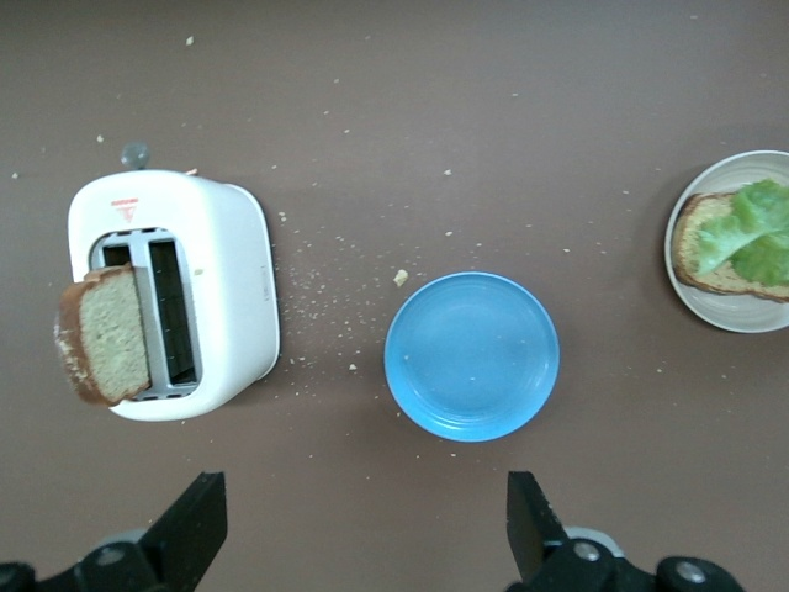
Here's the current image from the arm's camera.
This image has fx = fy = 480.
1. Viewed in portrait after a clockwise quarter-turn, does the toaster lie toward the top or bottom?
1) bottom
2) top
2
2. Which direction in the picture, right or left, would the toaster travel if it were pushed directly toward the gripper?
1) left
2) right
2
